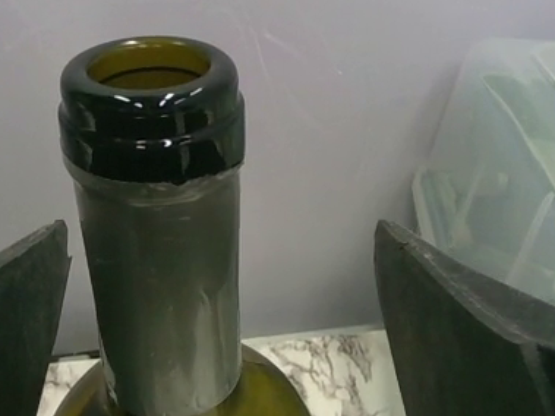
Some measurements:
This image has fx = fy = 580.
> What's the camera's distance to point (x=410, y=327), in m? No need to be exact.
About 0.12 m.
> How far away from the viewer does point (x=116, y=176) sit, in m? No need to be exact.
About 0.08 m.
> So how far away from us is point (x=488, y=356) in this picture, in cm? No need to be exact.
About 8 cm.
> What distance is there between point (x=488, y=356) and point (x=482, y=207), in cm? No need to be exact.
About 21 cm.
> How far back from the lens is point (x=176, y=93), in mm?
About 79 mm.
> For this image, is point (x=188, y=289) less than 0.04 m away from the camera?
No.
